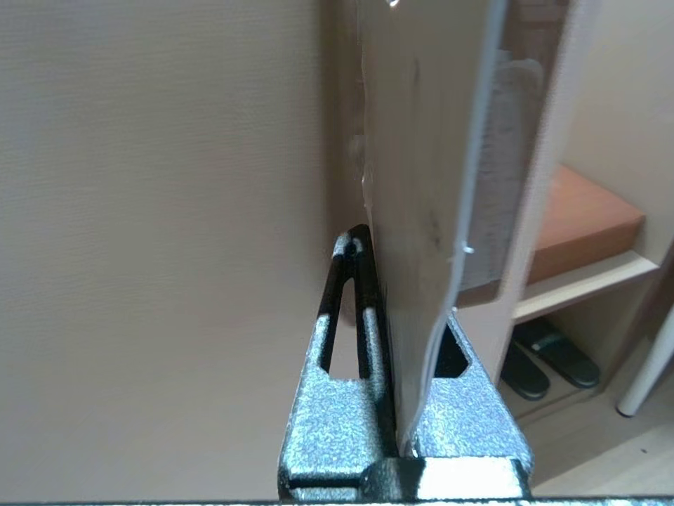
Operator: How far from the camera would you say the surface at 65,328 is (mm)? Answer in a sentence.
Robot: Its depth is about 157 mm.
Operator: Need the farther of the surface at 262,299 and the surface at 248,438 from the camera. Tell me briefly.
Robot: The surface at 248,438, I'd say.
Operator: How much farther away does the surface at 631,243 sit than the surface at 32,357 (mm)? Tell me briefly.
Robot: by 722 mm
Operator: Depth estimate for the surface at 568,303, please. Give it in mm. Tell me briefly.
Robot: Approximately 804 mm.
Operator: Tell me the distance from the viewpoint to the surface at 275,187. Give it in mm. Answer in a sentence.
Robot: The depth is 152 mm.
